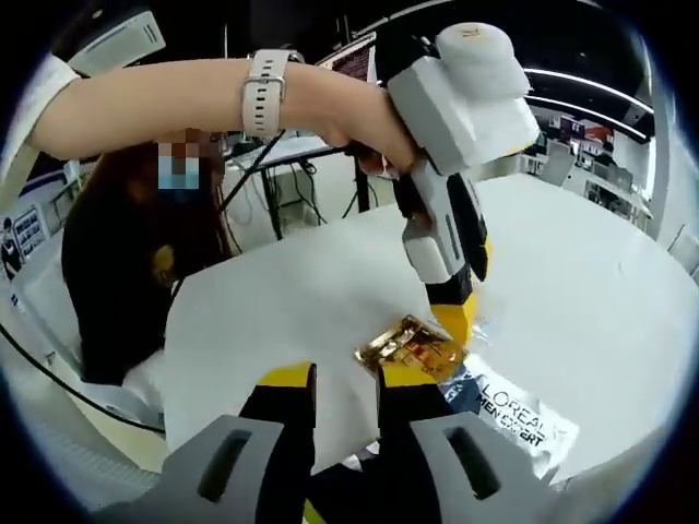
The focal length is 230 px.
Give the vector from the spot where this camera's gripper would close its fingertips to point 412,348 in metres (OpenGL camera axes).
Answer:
(0.039, -0.011, -0.037)

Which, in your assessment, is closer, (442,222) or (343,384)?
(442,222)

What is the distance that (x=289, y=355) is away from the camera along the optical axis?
17.2cm

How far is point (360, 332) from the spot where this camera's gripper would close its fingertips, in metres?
0.059

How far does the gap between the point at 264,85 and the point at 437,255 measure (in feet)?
0.430

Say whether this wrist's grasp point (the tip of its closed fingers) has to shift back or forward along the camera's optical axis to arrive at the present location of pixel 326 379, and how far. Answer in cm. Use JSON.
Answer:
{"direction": "forward", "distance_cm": 2.4}

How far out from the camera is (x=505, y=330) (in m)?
0.161

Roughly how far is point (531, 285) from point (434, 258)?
0.180 meters

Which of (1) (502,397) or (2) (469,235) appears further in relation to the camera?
(2) (469,235)

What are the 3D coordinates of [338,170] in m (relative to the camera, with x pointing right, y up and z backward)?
(-0.070, 0.769, -1.829)

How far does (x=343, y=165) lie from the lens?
1817mm

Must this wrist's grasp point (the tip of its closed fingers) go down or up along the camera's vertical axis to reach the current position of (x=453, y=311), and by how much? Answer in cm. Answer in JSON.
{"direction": "up", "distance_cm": 2.2}

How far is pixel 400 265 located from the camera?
261 millimetres

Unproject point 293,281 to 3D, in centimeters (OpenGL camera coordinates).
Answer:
(-6.0, -2.1, -25.8)

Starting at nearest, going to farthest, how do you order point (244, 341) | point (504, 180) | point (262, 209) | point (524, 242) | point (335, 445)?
point (335, 445) < point (244, 341) < point (524, 242) < point (504, 180) < point (262, 209)

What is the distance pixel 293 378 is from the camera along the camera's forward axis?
85 mm

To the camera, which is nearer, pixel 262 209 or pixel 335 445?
pixel 335 445

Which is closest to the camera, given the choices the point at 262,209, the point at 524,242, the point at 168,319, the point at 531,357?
the point at 531,357

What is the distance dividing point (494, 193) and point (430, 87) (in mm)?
535

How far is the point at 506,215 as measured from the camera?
0.361m

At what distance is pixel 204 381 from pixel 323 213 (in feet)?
6.319

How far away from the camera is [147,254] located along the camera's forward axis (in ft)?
1.029

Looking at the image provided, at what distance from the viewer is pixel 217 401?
5.27 inches

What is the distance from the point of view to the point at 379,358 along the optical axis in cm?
16.2

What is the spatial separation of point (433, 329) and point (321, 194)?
184.8cm

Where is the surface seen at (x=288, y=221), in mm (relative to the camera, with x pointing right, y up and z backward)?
(-535, 387, -2084)

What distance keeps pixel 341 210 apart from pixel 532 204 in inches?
67.86
